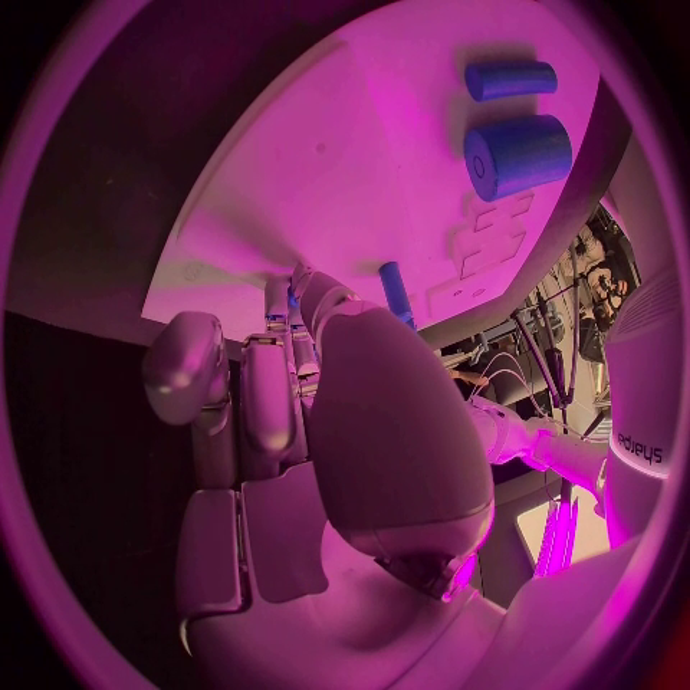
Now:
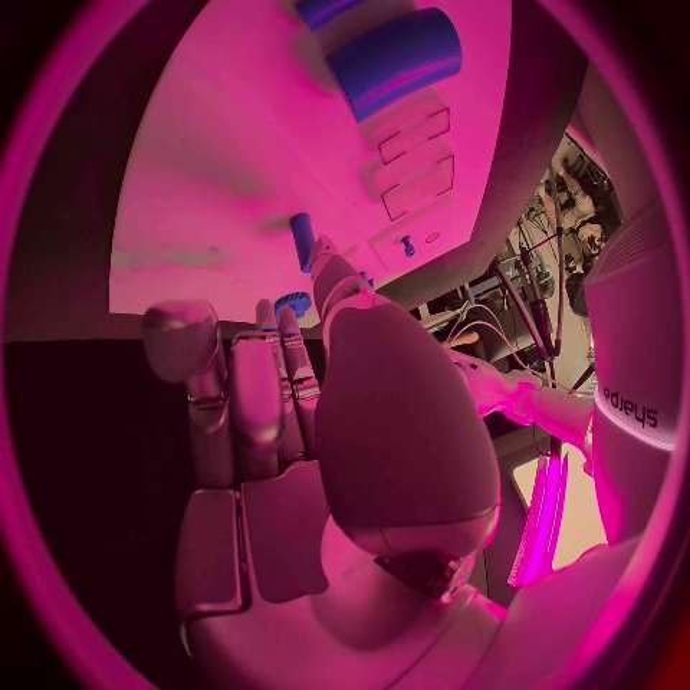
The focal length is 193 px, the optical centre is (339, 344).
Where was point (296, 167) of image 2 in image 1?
[402, 216]
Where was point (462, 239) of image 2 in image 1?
[498, 293]
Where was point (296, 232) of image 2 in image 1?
[388, 279]
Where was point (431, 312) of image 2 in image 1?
[444, 354]
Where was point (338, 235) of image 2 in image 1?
[408, 283]
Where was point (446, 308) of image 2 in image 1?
[458, 350]
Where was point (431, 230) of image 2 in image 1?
[480, 287]
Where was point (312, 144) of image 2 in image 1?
[424, 199]
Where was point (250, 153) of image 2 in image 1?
[370, 189]
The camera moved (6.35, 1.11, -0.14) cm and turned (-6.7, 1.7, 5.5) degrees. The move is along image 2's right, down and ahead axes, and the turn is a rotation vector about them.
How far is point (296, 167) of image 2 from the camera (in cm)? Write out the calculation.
In image 1: (402, 216)
Lens distortion: too large to triangulate
Depth ≈ 11.4 cm
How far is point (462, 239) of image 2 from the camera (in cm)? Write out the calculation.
In image 1: (498, 293)
Lens distortion: too large to triangulate
Depth ≈ 29.0 cm
